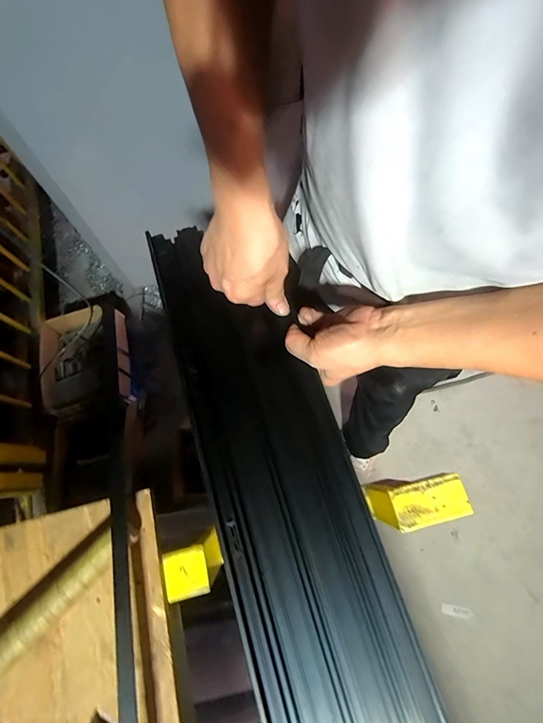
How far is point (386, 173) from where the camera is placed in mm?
248

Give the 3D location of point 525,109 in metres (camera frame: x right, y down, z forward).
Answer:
(0.132, -0.131, 0.175)

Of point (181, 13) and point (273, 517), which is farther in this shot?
point (273, 517)

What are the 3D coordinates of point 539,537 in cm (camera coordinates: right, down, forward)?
(99.2, 65.3, 125.0)

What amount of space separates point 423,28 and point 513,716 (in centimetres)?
175.9

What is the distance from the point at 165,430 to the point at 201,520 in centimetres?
56.9

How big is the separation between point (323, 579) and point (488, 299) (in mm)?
310

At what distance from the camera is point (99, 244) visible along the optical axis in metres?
0.92

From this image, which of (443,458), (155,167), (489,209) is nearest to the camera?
(489,209)

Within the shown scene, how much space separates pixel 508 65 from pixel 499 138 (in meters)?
0.04

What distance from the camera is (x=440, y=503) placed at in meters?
0.37

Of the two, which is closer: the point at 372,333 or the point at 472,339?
the point at 472,339

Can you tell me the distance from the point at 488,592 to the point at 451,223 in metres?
1.51

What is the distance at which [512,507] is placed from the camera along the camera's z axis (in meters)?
1.23

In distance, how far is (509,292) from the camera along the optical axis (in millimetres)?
301

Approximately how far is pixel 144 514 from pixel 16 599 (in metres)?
0.14

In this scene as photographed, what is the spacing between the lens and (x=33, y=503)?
1016mm

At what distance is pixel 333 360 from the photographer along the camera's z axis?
353mm

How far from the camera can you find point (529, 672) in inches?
44.05

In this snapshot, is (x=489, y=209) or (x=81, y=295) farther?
(x=81, y=295)

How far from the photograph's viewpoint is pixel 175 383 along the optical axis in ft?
4.48

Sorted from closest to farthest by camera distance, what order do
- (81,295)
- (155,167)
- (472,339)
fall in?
1. (472,339)
2. (155,167)
3. (81,295)

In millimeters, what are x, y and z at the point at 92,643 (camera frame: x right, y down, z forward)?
(-172, 271, 324)
